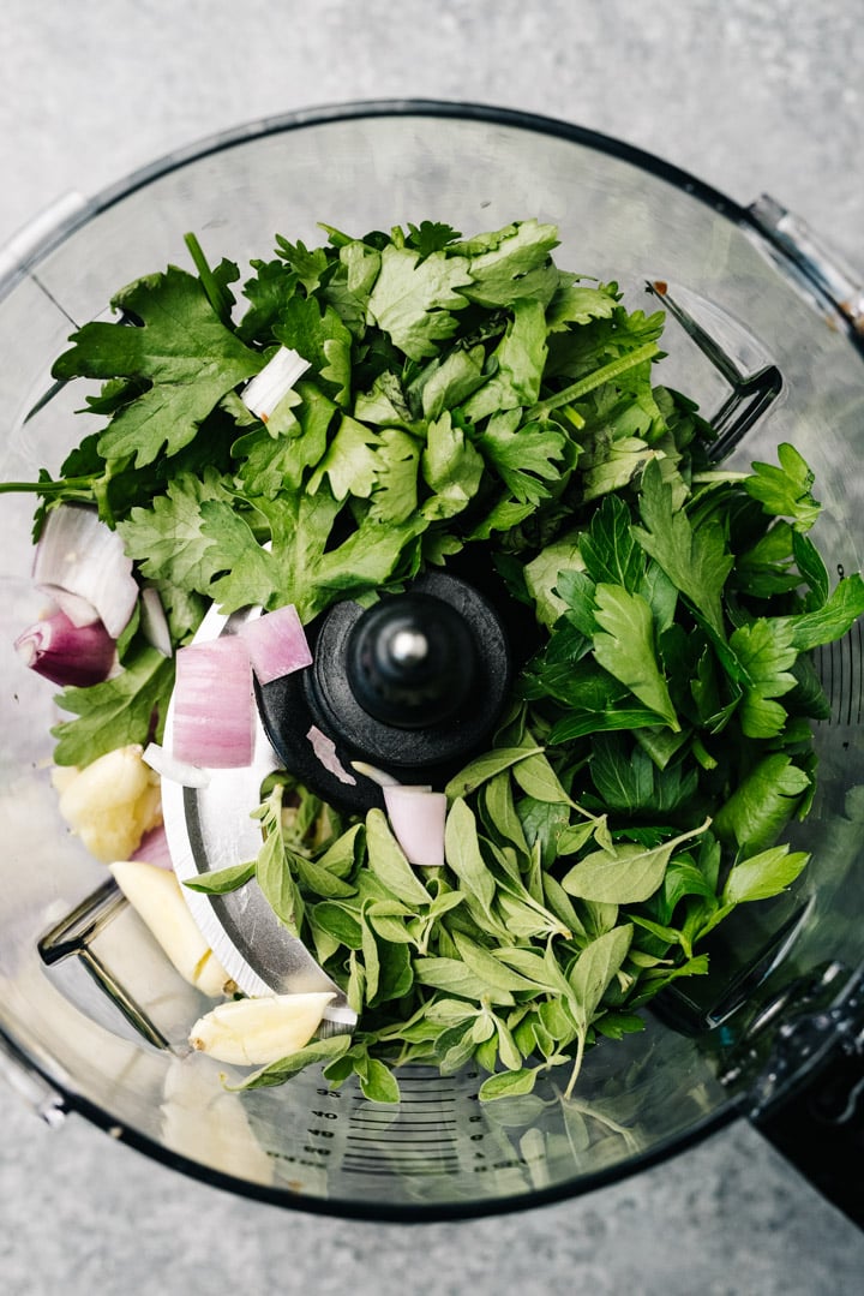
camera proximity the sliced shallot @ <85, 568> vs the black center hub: The black center hub
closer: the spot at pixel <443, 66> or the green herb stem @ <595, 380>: The green herb stem @ <595, 380>
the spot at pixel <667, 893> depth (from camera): 328 millimeters
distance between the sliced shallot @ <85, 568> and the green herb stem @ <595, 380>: 112 millimeters
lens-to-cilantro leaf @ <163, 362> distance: 330 millimeters
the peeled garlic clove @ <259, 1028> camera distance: 342 millimeters
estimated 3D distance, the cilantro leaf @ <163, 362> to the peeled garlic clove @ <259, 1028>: 131 millimeters
